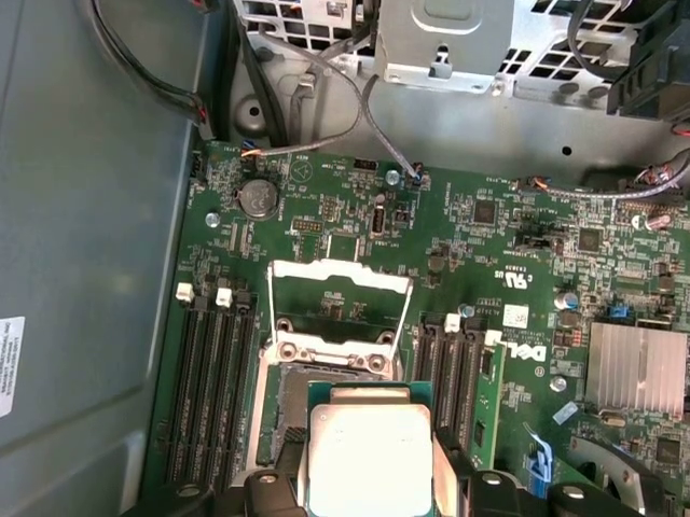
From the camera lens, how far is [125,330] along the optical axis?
193 millimetres

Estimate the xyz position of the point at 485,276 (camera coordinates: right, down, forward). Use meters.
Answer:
(0.076, 0.007, 0.230)

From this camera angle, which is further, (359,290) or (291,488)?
(359,290)

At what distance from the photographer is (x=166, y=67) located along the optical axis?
199 mm

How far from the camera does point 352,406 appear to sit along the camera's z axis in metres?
0.15

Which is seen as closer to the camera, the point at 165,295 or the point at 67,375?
the point at 67,375

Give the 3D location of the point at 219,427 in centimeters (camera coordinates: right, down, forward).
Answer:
(-6.7, 8.6, 22.4)

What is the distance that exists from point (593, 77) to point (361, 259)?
6.53 inches

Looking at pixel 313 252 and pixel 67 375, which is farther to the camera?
pixel 313 252

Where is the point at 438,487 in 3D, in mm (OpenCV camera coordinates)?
(30, 73, 138)

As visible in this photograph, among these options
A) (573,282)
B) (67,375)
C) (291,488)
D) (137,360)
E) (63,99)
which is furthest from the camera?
(573,282)

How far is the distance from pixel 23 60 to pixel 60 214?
47 mm

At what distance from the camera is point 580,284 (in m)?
0.23

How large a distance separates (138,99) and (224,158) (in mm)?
62

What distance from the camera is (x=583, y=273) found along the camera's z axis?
22.9 centimetres

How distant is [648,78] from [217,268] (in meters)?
0.21

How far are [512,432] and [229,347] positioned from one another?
0.16 meters

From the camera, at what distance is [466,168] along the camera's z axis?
0.25m

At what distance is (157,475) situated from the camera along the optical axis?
0.731 feet

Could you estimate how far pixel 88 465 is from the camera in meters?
0.18

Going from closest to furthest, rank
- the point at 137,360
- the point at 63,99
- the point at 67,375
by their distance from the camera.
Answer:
1. the point at 63,99
2. the point at 67,375
3. the point at 137,360

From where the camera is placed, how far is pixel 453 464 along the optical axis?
0.388 feet

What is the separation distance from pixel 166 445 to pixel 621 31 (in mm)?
303
